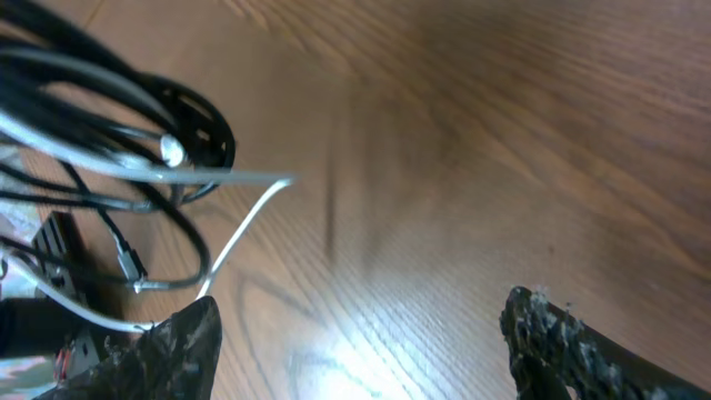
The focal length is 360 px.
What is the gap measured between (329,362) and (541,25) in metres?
0.305

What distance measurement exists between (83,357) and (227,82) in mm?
344

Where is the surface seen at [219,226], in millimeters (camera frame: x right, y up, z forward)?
(-139, -29, 378)

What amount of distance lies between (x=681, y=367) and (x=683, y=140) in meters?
0.127

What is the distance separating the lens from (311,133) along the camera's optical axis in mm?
350

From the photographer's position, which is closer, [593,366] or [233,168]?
[593,366]

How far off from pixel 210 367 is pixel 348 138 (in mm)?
254

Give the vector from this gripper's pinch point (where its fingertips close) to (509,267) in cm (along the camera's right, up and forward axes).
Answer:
(10.4, -1.0, 14.2)

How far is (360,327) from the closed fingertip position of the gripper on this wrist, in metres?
0.191

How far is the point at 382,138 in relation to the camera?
31.0cm

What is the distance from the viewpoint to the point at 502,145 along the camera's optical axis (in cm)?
26.0

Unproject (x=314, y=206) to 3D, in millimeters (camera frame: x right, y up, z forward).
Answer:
(-33, -7, 325)

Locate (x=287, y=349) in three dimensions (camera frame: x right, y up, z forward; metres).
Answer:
(-0.054, -0.126, 0.300)

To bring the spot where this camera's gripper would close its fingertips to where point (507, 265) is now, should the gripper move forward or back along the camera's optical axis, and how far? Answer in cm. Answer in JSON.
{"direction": "forward", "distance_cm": 14.3}

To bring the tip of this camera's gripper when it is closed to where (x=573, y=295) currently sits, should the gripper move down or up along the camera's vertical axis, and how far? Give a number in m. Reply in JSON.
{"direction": "down", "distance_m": 0.023}

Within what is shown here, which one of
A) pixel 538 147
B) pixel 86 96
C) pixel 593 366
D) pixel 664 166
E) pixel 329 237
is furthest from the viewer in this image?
pixel 86 96

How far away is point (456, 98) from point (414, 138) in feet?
0.147

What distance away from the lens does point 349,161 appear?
12.62 inches

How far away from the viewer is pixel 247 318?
0.328m

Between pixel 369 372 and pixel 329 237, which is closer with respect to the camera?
pixel 369 372

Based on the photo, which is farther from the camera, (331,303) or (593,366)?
(331,303)

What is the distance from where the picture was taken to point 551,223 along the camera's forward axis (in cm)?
23.2

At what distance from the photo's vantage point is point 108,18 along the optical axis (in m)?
0.673

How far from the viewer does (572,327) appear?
0.072 metres

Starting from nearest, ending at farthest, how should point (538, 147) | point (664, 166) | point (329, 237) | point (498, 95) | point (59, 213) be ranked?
1. point (664, 166)
2. point (538, 147)
3. point (498, 95)
4. point (329, 237)
5. point (59, 213)

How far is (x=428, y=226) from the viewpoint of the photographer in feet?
0.888

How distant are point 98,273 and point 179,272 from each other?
160mm
